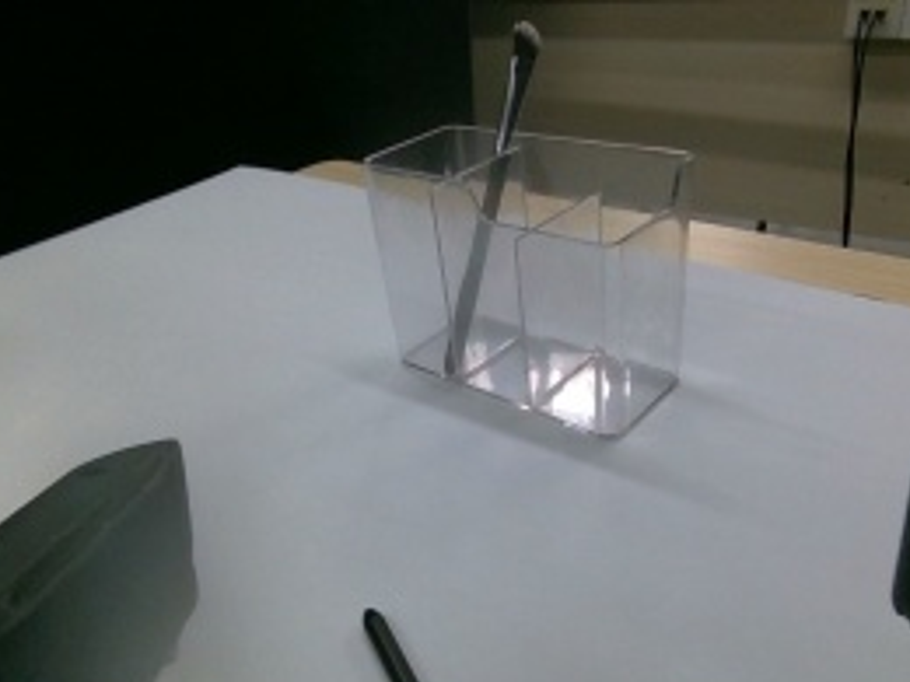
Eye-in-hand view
Input: Teleop here, how wide is the organiser at (544, 281) so I can set the jaws (inches)? Number only.
Output: 5
Input: Find the distance between the organiser at (544, 281) and the camera. (in inches) Number only.
Output: 11
